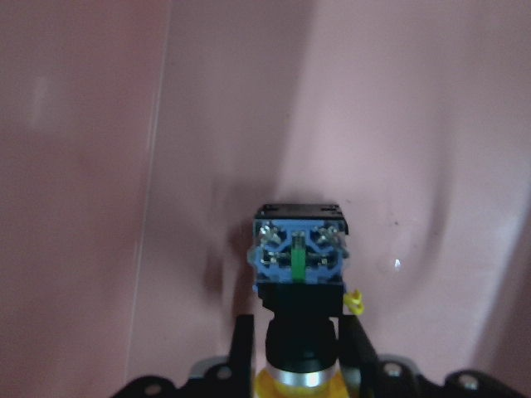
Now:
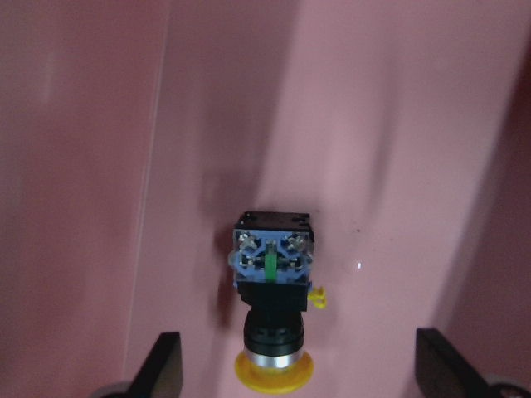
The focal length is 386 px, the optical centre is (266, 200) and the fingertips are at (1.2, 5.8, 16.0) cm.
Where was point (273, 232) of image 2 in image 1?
[301, 222]
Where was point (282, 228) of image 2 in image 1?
[311, 216]
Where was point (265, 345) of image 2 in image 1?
[292, 359]
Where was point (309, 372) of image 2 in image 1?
[344, 393]
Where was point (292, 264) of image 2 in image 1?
[324, 260]
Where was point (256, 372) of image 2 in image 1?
[282, 393]
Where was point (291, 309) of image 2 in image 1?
[322, 316]
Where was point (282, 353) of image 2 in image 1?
[313, 369]
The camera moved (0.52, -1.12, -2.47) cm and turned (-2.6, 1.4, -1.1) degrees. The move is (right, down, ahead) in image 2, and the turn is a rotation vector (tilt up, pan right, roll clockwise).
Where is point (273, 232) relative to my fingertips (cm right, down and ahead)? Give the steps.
Match in image 1: (301, 222)
Lens distortion: small
With the camera's turn undone = (301, 222) rotated by (2.6, -1.4, 1.1) degrees = (291, 205)
Parallax in y = 205 - 232 = -27 px
Pixels from centre = 205 - 200 = 5 px
Depth = (focal length * move down - pixels from centre * move ahead) / parallax = (386 * (-1.12) - 5 * (-2.47)) / (-27) = (-432.32 - (-12.35)) / (-27) = -419.97 / (-27) = 15.6 cm
Right of the camera = (x - centre x) * depth / focal length = (273 - 266) * 15.6 / 386 = 0.3 cm
Down from the camera = (y - centre y) * depth / focal length = (232 - 200) * 15.6 / 386 = 1.3 cm
Offset = (right, down, depth) - fingertips = (0.3, 1.3, 15.6) - (1.2, 5.8, 16.0) = (-0.9, -4.5, -0.4) cm
Between the fingers? no
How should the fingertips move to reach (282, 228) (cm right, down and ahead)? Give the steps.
Match in image 1: (311, 216)
Lens distortion: small
With the camera's turn undone = (311, 216) rotated by (2.6, -1.4, 1.1) degrees = (301, 199)
Parallax in y = 199 - 228 = -29 px
Pixels from centre = 199 - 200 = -1 px
Depth = (focal length * move down - pixels from centre * move ahead) / parallax = (386 * (-1.12) - (-1) * (-2.47)) / (-29) = (-432.32 - 2.47) / (-29) = -434.79 / (-29) = 15.0 cm
Right of the camera = (x - centre x) * depth / focal length = (282 - 266) * 15.0 / 386 = 0.6 cm
Down from the camera = (y - centre y) * depth / focal length = (228 - 200) * 15.0 / 386 = 1.1 cm
Offset = (right, down, depth) - fingertips = (0.6, 1.1, 15.0) - (1.2, 5.8, 16.0) = (-0.6, -4.7, -1.0) cm
Between the fingers? no
